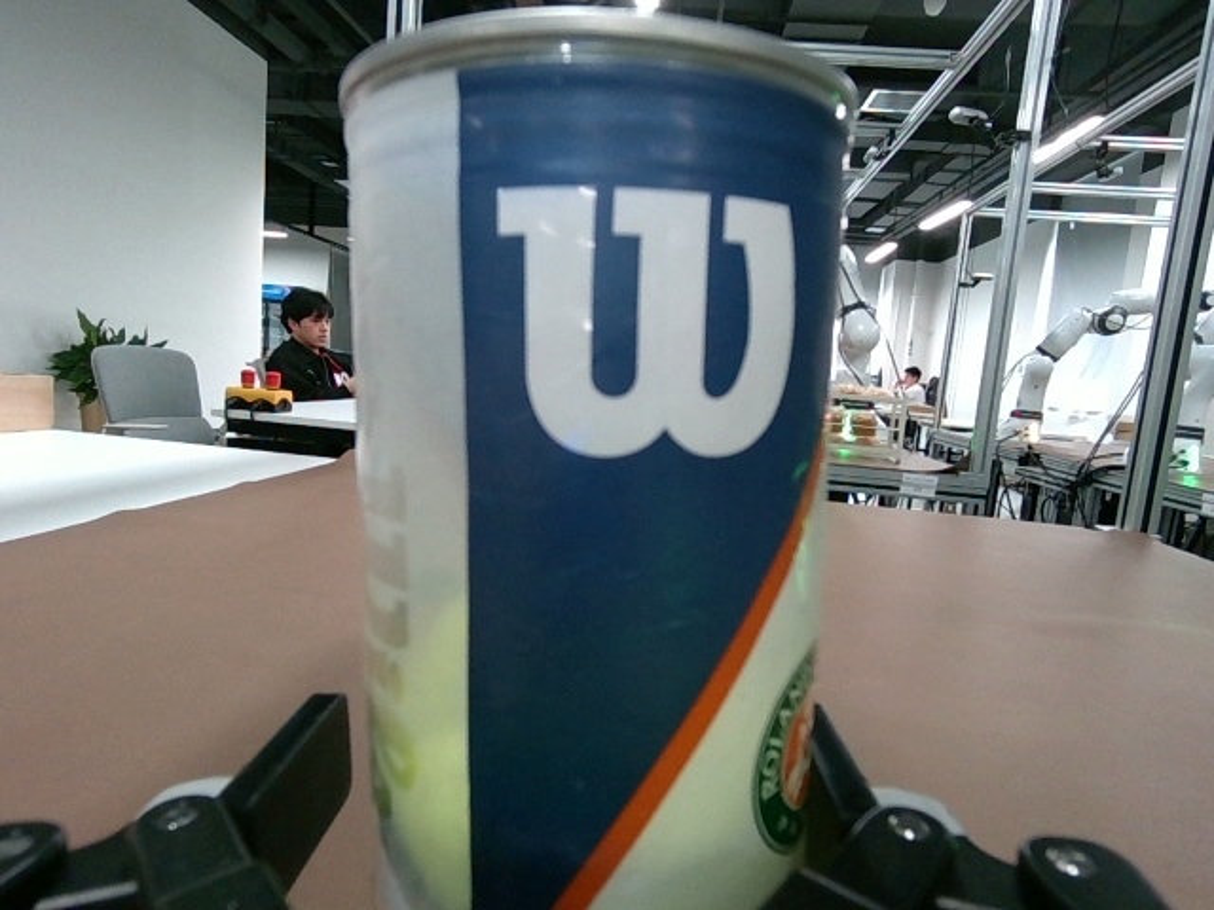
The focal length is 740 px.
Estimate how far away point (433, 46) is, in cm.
7.8
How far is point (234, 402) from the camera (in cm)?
187.0
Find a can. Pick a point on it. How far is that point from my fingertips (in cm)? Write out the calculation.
Where the fingertips would meet: pixel (566, 740), depth ≈ 16.4 cm
Can: pixel (596, 194), depth ≈ 7.8 cm
Ahead = object depth − fingertip depth = 7.8 − 16.4 = -8.6 cm
Right of the fingertips ≈ 0.9 cm
Down from the fingertips ≈ -9.1 cm
Straight-line distance = √(ahead² + right² + down²) = √((-8.6)² + 0.9² + (-9.1)²) = 12.6 cm
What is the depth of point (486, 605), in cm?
9.2
